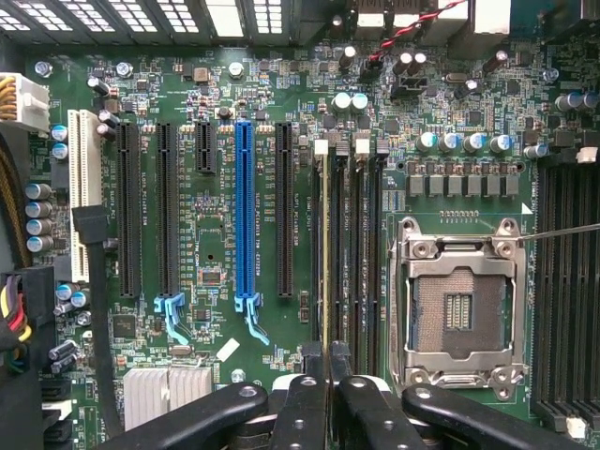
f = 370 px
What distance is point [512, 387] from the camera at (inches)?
8.0 in

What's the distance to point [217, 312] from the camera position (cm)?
20.1 cm

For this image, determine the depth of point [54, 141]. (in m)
0.194 m

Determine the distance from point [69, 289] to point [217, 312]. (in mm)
77 mm

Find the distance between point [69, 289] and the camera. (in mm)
190 mm

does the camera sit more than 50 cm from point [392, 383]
No

